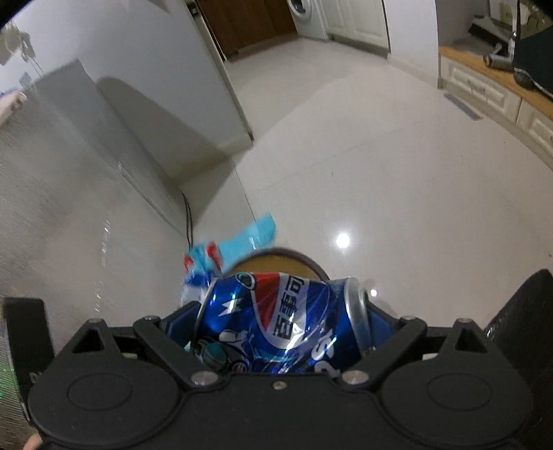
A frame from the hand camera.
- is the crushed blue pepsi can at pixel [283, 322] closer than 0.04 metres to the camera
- No.
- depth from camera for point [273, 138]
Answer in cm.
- Approx. 108.1 centimetres.
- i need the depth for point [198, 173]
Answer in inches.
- Approx. 42.9 inches.
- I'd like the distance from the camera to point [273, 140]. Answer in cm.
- Approx. 107.7 centimetres.
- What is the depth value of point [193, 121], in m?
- Approx. 0.914 metres.
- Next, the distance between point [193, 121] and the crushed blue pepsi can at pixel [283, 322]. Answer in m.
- Approx. 1.023 metres.
